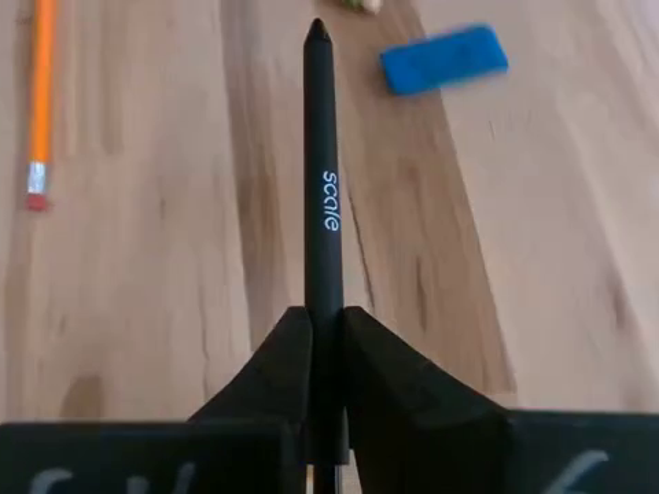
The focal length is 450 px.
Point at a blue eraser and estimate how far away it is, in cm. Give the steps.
Location: (460, 55)
Endpoints: (386, 74), (500, 46)
Size in the image = √((500 - 386)² + (74 - 46)²) = 117 px
Physical size ≈ 4.7 cm
Distance from the camera = focal length × physical size / size in the image = 450 × 4.7 / 117 = 18.1 cm
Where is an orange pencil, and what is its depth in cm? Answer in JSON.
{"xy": [43, 146], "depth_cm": 19.2}
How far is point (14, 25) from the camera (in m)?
0.219
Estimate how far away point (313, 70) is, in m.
0.121
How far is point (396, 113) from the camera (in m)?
0.180
